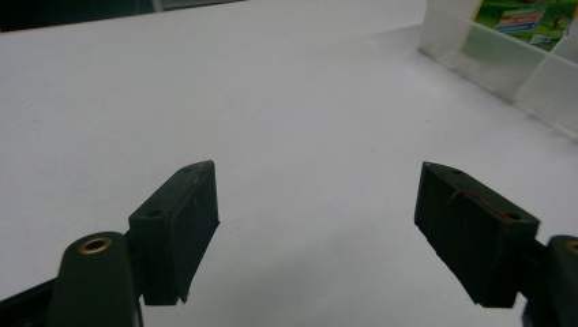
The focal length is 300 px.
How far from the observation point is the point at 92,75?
0.909 feet

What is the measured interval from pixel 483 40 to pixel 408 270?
0.788 feet

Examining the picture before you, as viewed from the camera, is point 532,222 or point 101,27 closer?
point 532,222

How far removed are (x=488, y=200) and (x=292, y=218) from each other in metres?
0.120

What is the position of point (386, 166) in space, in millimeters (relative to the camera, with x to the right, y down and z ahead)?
(71, 2, 215)

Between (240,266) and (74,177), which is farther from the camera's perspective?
(74,177)

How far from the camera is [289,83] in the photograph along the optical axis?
11.17 inches

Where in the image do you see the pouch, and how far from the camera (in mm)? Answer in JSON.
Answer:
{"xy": [524, 17], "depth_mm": 281}

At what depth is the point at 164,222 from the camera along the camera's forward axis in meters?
0.066

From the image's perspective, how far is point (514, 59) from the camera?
260mm

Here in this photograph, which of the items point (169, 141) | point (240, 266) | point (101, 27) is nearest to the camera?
point (240, 266)

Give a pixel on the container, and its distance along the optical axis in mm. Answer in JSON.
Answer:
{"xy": [491, 61], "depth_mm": 278}

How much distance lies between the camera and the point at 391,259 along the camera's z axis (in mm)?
167

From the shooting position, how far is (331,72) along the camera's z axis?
300 mm

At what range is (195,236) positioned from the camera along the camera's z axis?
81 millimetres

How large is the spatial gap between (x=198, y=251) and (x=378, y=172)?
157 millimetres

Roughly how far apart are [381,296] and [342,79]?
207 mm

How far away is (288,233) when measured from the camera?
0.572 feet

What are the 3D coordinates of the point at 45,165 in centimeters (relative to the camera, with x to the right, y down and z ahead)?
(-16.6, 0.1, 20.0)
